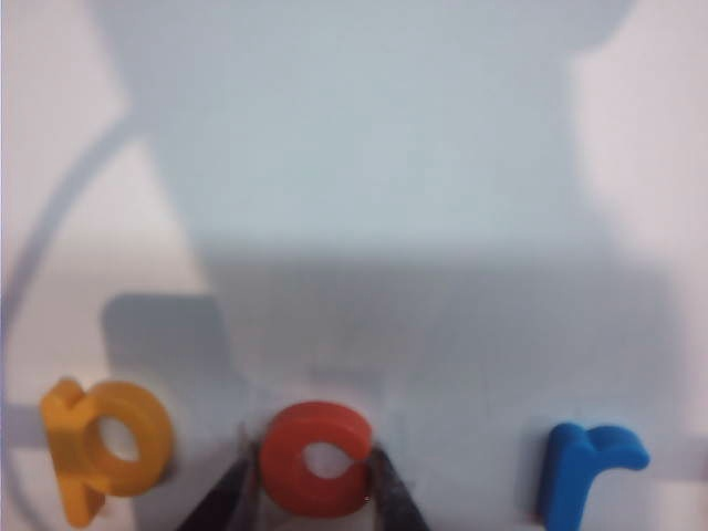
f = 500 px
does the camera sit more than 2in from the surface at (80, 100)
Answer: yes
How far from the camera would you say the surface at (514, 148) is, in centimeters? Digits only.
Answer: 8.2
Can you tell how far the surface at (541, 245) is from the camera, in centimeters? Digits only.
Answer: 8.6
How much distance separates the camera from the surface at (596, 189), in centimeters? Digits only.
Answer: 8.3
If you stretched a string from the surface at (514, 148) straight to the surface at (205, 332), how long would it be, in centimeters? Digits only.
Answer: 6.4
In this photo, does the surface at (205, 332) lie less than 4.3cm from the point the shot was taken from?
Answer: no
